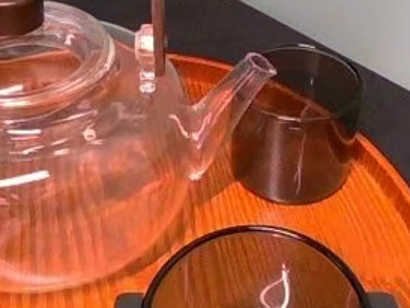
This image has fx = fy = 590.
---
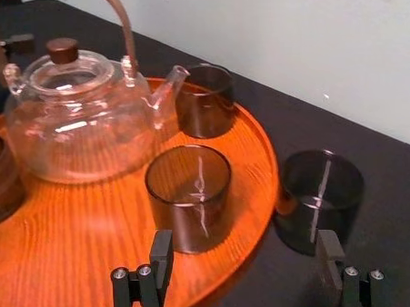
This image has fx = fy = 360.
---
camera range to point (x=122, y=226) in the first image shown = 260mm.
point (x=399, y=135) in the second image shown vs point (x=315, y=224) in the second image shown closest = Point (x=315, y=224) in the second image shown.
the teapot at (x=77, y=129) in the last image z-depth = 319mm.
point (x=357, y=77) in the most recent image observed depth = 396mm.
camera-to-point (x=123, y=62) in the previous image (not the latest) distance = 262mm.
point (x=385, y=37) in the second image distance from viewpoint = 351mm.
